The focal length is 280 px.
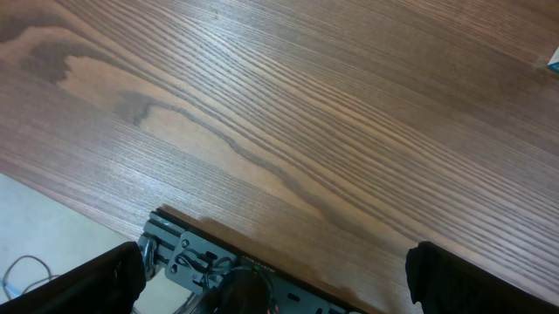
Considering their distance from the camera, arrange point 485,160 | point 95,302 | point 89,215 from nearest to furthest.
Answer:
point 95,302, point 485,160, point 89,215

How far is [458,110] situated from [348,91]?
0.130m

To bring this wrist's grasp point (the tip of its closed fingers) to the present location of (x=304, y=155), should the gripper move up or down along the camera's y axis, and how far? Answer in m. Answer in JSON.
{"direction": "up", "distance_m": 0.036}

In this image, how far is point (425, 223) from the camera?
34.1 cm

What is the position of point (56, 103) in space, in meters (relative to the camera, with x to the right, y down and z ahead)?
(-0.298, -0.072, 0.372)

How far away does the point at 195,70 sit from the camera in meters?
0.353

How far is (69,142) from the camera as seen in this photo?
1.228 feet

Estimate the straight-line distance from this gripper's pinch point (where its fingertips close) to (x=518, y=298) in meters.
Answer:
0.063

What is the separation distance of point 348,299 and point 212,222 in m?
0.198

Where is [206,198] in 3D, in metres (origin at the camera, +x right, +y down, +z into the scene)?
(-0.095, 0.052, 0.363)

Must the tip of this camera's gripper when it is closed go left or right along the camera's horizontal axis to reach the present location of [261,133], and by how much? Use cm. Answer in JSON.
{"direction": "left", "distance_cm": 2.3}

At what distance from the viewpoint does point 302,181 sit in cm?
35.0

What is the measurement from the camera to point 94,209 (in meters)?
0.378

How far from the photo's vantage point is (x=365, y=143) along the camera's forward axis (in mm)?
341

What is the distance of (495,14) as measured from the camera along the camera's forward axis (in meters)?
0.319

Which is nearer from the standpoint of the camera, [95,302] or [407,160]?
[95,302]

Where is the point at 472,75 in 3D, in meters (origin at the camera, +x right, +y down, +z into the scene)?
(0.222, -0.096, 0.325)

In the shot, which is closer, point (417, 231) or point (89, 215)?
point (417, 231)

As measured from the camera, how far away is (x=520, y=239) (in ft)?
1.090

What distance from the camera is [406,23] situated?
328mm

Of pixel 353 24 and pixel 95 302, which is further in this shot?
pixel 353 24

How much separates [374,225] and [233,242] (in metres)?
0.178

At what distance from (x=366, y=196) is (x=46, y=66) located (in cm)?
44.6

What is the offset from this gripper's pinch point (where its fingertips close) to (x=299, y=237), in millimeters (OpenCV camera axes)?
(24, 66, 260)

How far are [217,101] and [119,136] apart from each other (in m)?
0.139

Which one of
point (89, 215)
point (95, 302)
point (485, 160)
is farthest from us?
point (89, 215)

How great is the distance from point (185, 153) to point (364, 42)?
25.8 centimetres
